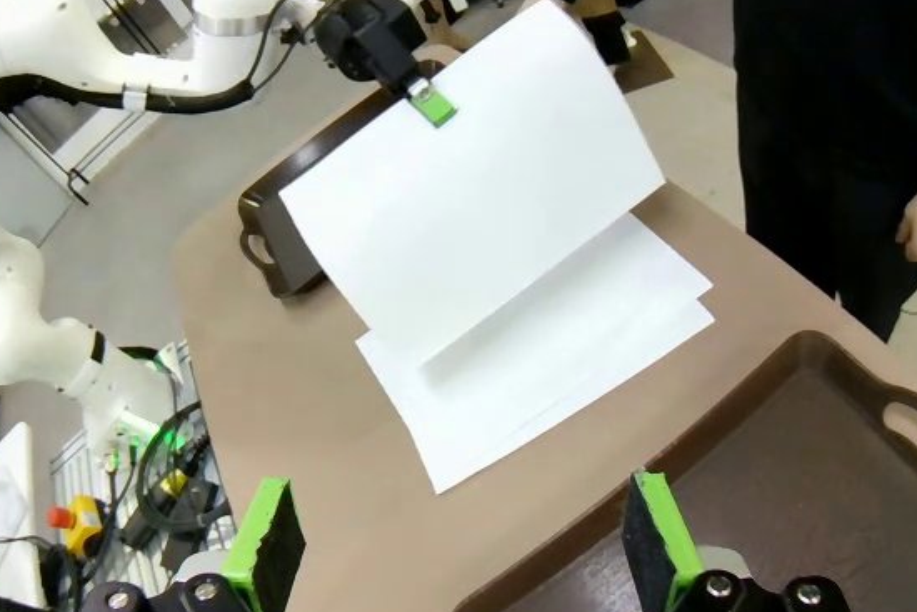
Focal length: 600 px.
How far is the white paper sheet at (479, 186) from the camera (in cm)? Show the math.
Real size: about 15.5 cm
Edges: (436, 128), (544, 273)
Size in the image = sqrt((544 - 436)^2 + (273 - 128)^2) = 181 px
Depth = focal length * real size / size in the image = 600 * 15.5 / 181 = 51.4 cm
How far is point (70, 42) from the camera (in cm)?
52.7
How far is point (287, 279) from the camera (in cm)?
77.6
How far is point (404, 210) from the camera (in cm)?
49.9
